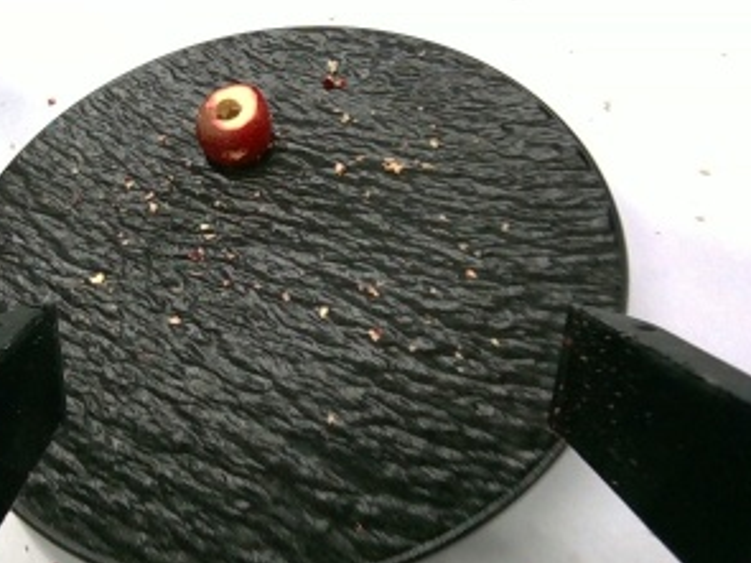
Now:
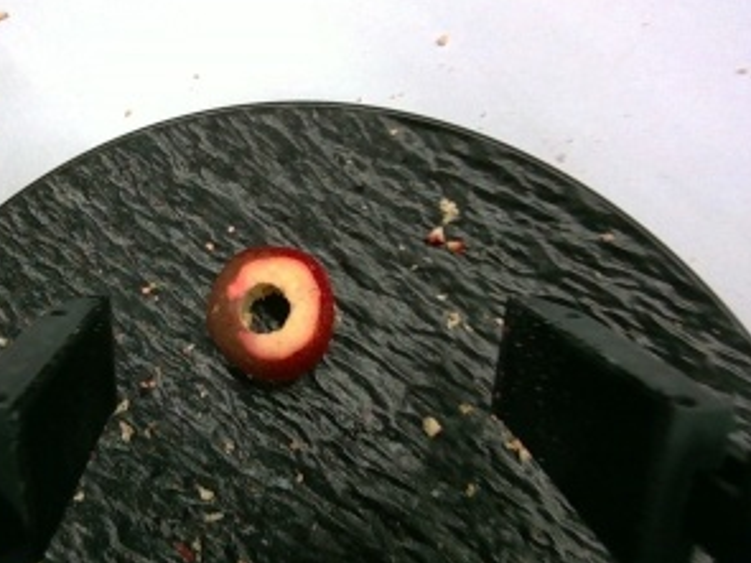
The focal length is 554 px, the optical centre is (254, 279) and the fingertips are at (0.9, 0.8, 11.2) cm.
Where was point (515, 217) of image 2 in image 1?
[370, 62]
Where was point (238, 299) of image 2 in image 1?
[211, 108]
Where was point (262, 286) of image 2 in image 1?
[225, 101]
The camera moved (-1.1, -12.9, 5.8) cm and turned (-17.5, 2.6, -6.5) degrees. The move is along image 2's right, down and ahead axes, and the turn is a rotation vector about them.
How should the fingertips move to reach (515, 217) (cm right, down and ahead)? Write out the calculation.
Match in image 1: (370, 62)
Lens distortion: small
Corrected for the turn = (370, 62) rotated by (17.5, -2.6, 6.5) degrees = (402, -146)
Parallax in y = -146 − 217 = -363 px
Pixels from centre = -146 − 279 = -425 px
Depth = (focal length × move down − pixels from centre × move ahead) ÷ parallax = (554 × (-12.9) − (-425) × 5.8) ÷ (-363) = (-7146.6 − (-2465)) ÷ (-363) = -4681.6 ÷ (-363) = 12.9 cm
Right of the camera = (x − centre x) × depth ÷ focal length = (515 − 254) × 12.9 ÷ 554 = 6.1 cm
Down from the camera = (y − centre y) × depth ÷ focal length = (217 − 279) × 12.9 ÷ 554 = -1.4 cm
Offset = (right, down, depth) − fingertips = (6.1, -1.4, 12.9) − (0.9, 0.8, 11.2) = (5.2, -2.2, 1.7) cm
Between the fingers? no
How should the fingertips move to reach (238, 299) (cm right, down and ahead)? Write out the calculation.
Match in image 1: (211, 108)
Lens distortion: small
Corrected for the turn = (211, 108) rotated by (17.5, -2.6, 6.5) degrees = (210, -111)
Parallax in y = -111 − 299 = -410 px
Pixels from centre = -111 − 279 = -390 px
Depth = (focal length × move down − pixels from centre × move ahead) ÷ parallax = (554 × (-12.9) − (-390) × 5.8) ÷ (-410) = (-7146.6 − (-2262)) ÷ (-410) = -4884.6 ÷ (-410) = 11.9 cm
Right of the camera = (x − centre x) × depth ÷ focal length = (238 − 254) × 11.9 ÷ 554 = -0.3 cm
Down from the camera = (y − centre y) × depth ÷ focal length = (299 − 279) × 11.9 ÷ 554 = 0.4 cm
Offset = (right, down, depth) − fingertips = (-0.3, 0.4, 11.9) − (0.9, 0.8, 11.2) = (-1.2, -0.4, 0.7) cm
Between the fingers? maybe
